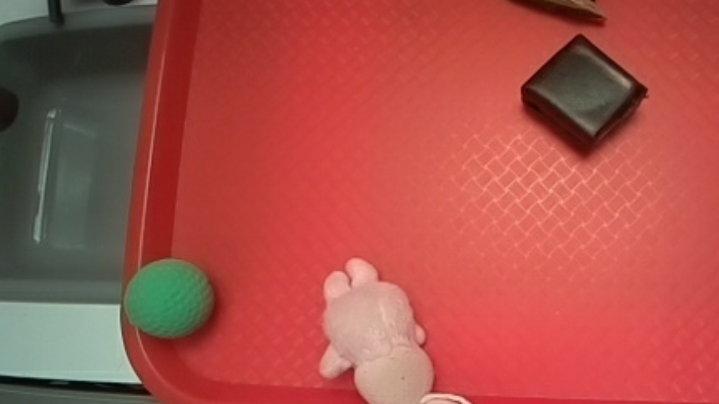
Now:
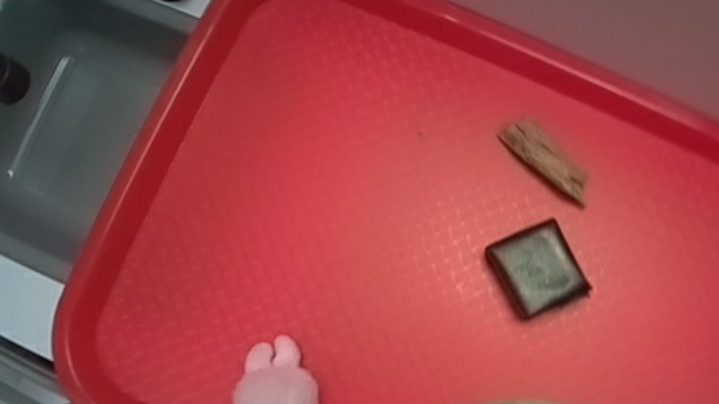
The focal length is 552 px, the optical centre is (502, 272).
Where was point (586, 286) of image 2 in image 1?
[641, 89]
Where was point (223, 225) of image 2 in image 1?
[254, 179]
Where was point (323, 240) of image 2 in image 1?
[357, 155]
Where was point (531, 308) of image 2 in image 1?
[593, 130]
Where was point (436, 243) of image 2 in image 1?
[470, 115]
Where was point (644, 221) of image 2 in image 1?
[672, 15]
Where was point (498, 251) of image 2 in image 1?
[536, 86]
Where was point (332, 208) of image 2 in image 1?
[353, 122]
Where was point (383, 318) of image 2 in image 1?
[446, 208]
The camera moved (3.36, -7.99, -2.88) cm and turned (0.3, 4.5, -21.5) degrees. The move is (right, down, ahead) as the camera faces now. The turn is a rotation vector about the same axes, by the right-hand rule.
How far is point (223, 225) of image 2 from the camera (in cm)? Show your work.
In image 1: (254, 179)
Lens distortion: small
Corrected for the turn = (254, 179) rotated by (-0.3, -4.5, 21.5) degrees = (255, 83)
Shift in y = 83 - 225 = -142 px
Pixels from centre = 83 - 272 = -189 px
Depth = (focal length · move down - pixels from centre · move ahead) / shift = (552 · (-7.99) - (-189) · (-2.88)) / (-142) = (-4410.48 - 544.32) / (-142) = -4954.8 / (-142) = 34.9 cm
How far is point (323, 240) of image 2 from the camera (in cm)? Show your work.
In image 1: (357, 155)
Lens distortion: small
Corrected for the turn = (357, 155) rotated by (-0.3, -4.5, 21.5) degrees = (365, 102)
Shift in y = 102 - 240 = -138 px
Pixels from centre = 102 - 272 = -170 px
Depth = (focal length · move down - pixels from centre · move ahead) / shift = (552 · (-7.99) - (-170) · (-2.88)) / (-138) = (-4410.48 - 489.6) / (-138) = -4900.08 / (-138) = 35.5 cm
